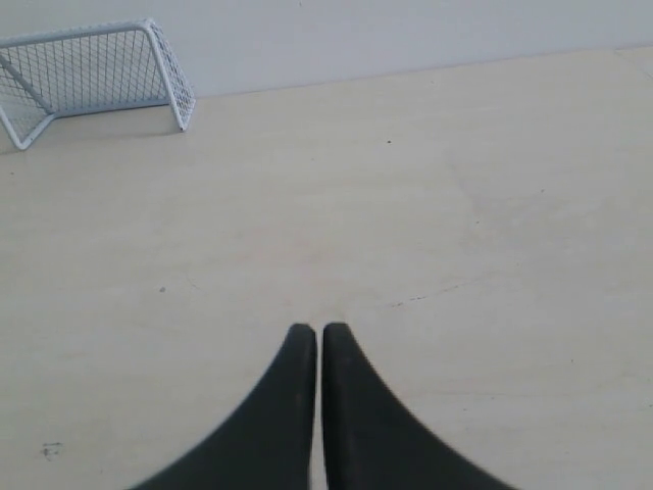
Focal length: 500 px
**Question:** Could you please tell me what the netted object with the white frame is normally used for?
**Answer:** It is normally used as a target to send a ball or puck into when playing a game.

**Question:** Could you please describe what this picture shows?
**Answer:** A dark two-fingered gripper points over a pale, lightly marked wooden-looking surface, with a small white-framed goal with netting at the upper left.

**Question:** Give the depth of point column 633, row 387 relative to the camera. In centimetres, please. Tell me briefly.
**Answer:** Roughly 28.0 centimeters.

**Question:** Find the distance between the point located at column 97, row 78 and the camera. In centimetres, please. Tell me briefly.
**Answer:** Estimated at 62.8 centimeters.

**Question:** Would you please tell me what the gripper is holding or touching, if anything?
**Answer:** Nothing that can be seen.

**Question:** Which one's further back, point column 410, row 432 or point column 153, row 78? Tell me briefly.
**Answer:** I think point column 153, row 78.

